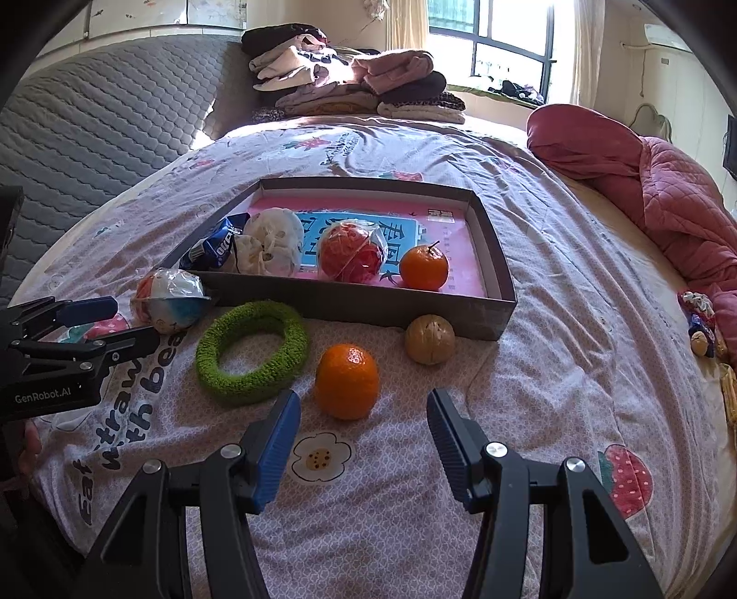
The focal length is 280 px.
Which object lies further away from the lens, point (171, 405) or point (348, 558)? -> Point (171, 405).
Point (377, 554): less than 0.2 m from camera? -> Yes.
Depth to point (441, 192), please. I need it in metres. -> 0.332 m.
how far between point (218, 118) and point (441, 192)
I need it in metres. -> 1.096 m.
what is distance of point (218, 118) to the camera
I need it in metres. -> 0.824 m.
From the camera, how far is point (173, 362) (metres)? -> 0.171 m.
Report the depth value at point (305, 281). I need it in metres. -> 0.184 m.
